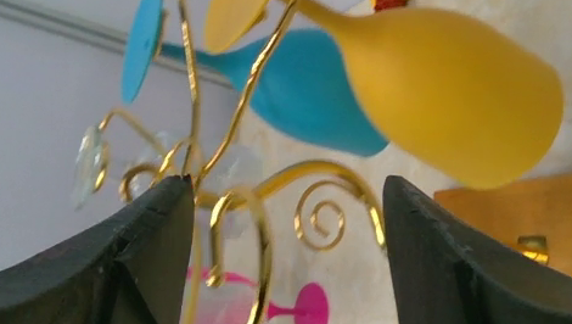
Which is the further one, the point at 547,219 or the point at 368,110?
the point at 547,219

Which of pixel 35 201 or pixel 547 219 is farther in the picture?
pixel 35 201

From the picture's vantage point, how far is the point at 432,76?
230 mm

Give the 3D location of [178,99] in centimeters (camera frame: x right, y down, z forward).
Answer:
(-20.3, -11.9, 99.1)

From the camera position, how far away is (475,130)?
0.24 m

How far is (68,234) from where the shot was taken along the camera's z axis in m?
0.86

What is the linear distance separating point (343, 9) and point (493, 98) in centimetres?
56.3

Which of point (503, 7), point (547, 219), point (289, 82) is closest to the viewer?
point (289, 82)

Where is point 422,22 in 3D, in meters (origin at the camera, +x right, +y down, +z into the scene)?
(0.062, -0.064, 0.234)

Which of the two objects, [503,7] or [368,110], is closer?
[368,110]

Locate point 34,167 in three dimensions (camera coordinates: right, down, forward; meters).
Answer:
(-0.399, 0.007, 0.846)

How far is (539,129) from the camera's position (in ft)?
0.82

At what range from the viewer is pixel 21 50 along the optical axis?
852 millimetres

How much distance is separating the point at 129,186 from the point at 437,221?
0.600 ft

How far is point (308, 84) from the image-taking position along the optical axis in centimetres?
31.6

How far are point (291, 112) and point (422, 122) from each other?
102mm

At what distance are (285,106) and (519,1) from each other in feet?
1.05

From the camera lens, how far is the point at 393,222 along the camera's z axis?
0.13 metres

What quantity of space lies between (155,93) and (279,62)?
69.8 centimetres

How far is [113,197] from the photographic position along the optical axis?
2.985 ft

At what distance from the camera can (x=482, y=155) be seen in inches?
9.82

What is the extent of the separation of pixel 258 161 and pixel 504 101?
0.66 m

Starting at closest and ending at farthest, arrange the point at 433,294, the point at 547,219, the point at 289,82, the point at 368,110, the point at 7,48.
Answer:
the point at 433,294
the point at 368,110
the point at 289,82
the point at 547,219
the point at 7,48
